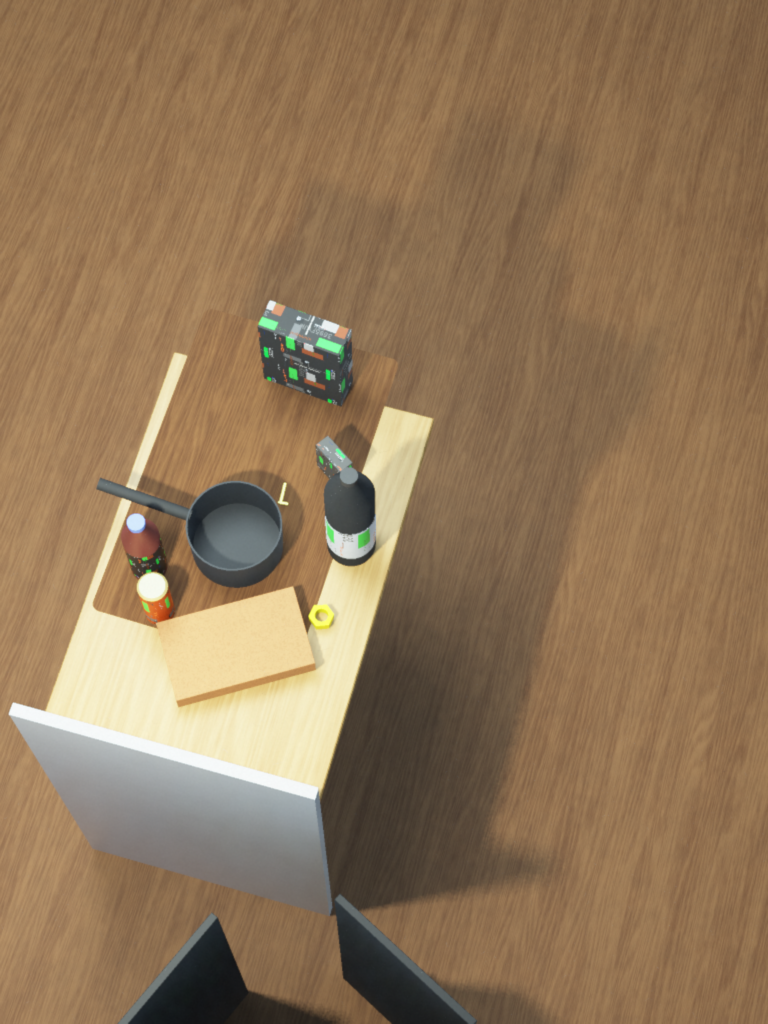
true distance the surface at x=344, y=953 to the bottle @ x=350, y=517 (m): 0.9
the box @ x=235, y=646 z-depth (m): 3.4
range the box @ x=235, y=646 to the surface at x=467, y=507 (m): 1.2
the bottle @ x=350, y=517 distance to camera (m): 3.3
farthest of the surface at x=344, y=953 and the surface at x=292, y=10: surface at x=292, y=10
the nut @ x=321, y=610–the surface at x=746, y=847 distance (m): 1.2
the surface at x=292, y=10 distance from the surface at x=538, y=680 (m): 1.9
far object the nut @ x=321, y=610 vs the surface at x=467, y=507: surface at x=467, y=507
